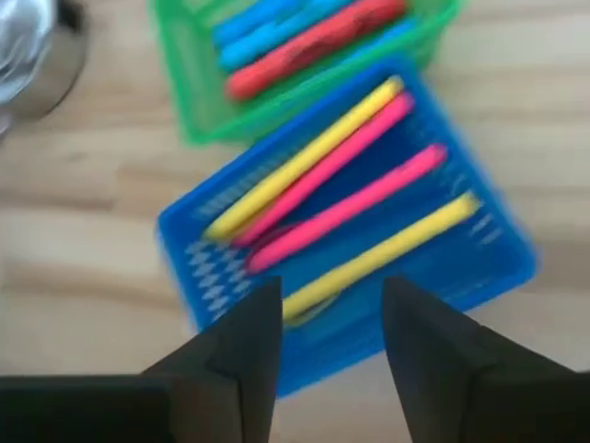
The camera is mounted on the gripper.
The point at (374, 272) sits 22.7 centimeters from the camera.
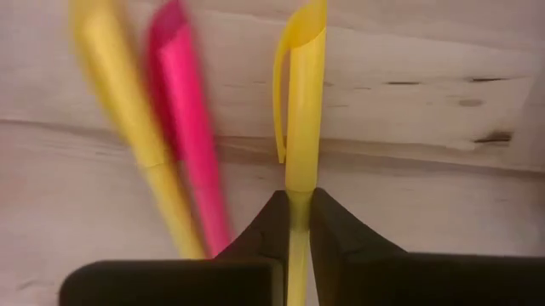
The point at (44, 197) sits 11.4 centimeters from the camera.
